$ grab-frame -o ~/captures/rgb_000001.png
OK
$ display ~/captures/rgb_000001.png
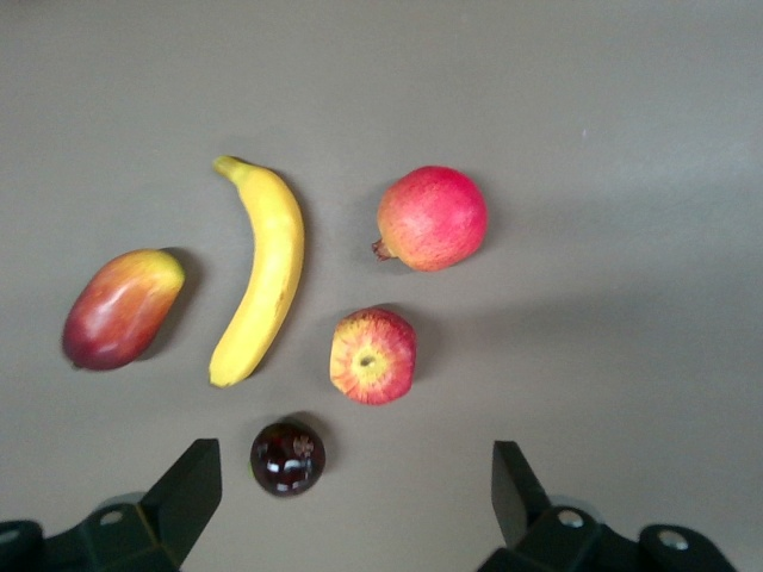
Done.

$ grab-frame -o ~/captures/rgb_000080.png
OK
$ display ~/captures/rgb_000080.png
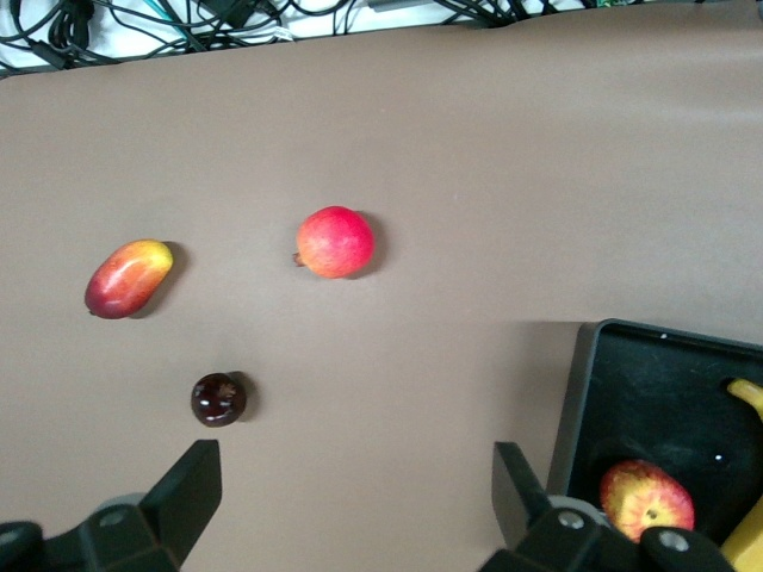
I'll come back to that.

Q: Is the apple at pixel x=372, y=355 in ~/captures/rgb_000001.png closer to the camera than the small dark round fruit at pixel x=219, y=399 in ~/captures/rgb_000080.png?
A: yes
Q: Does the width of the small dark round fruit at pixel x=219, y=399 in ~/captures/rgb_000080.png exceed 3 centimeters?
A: yes
